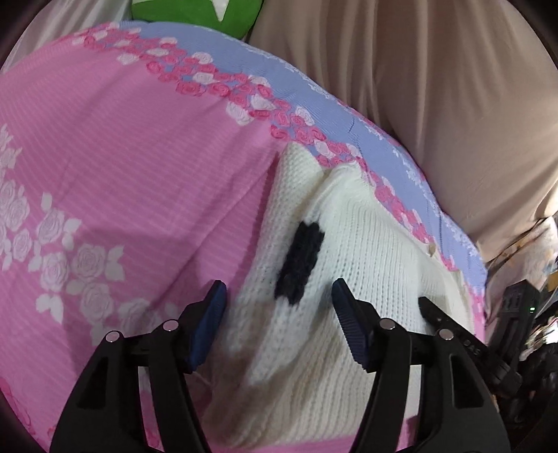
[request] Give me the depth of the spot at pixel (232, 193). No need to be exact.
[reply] about 0.16 meters
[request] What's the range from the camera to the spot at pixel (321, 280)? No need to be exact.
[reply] about 0.12 meters
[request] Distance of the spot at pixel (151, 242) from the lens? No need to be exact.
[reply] about 0.12 meters
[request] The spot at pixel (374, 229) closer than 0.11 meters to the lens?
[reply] no
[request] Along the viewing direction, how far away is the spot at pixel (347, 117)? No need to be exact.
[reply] about 0.38 meters
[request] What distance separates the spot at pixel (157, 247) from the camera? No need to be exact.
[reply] about 0.12 meters
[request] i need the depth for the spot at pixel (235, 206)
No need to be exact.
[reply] about 0.16 meters
